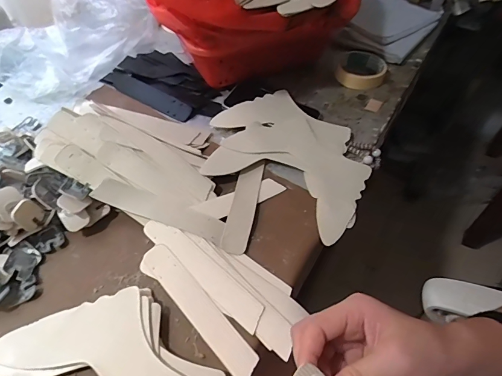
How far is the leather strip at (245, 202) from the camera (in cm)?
50.5
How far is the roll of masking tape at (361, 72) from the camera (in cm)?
70.1
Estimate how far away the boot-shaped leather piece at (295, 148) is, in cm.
56.0
